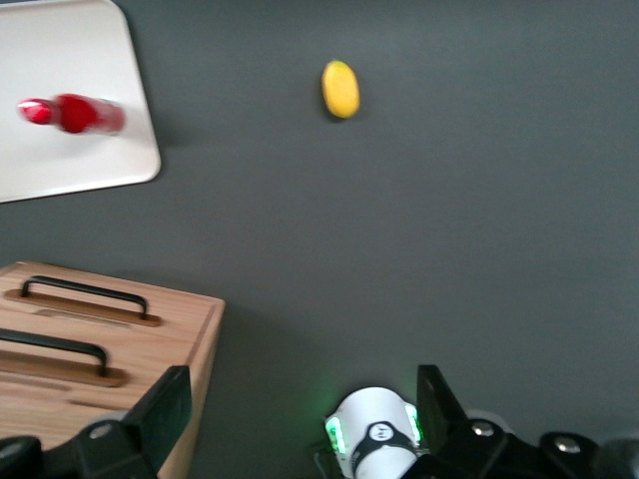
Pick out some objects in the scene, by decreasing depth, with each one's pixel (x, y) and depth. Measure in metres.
1. yellow mango: [339, 84], 0.575 m
2. white tray: [49, 48], 0.555 m
3. wooden drawer box: [144, 330], 0.507 m
4. red bottle: [71, 113], 0.455 m

